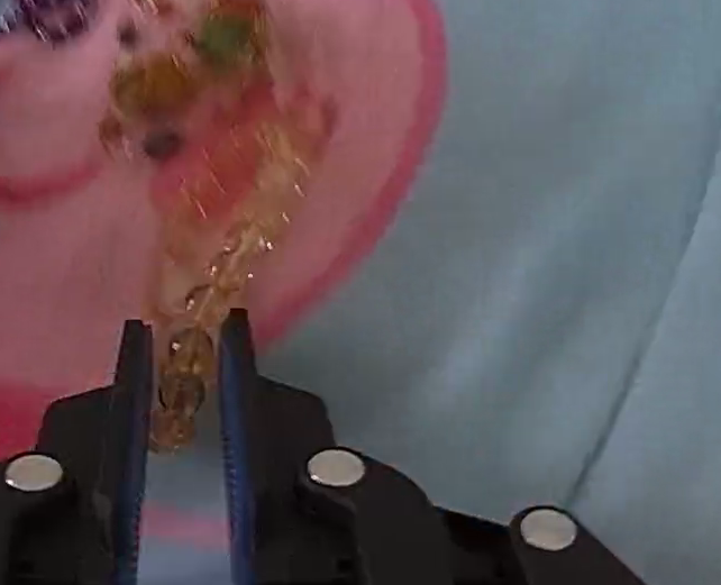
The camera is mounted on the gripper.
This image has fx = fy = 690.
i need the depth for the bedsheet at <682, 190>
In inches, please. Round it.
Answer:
Depth: 5 inches.
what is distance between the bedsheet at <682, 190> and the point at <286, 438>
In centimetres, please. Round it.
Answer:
Just about 10 centimetres.
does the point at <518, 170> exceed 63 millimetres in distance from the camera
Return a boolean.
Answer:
True
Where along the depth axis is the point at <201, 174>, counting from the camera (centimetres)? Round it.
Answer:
The point at <201, 174> sits about 16 centimetres away.
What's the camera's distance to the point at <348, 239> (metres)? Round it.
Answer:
That's 0.15 metres.
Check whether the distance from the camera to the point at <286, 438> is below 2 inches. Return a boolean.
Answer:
False
